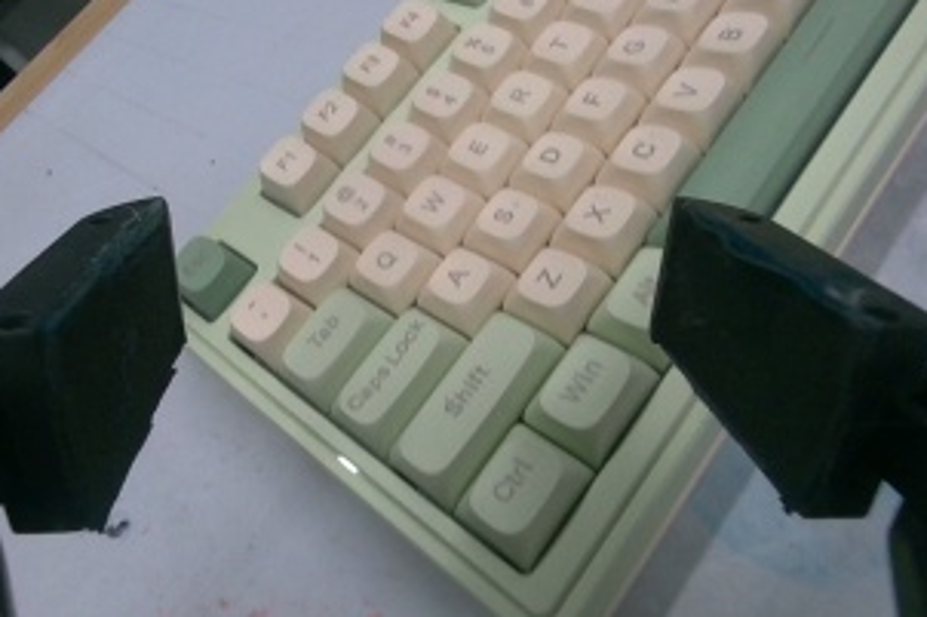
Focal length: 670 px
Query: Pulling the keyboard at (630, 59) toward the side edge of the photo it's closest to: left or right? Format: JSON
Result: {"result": "right"}
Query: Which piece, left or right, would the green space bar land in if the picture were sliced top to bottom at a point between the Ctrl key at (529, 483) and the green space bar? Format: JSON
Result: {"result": "right"}
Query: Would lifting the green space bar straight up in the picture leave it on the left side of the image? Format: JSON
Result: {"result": "no"}
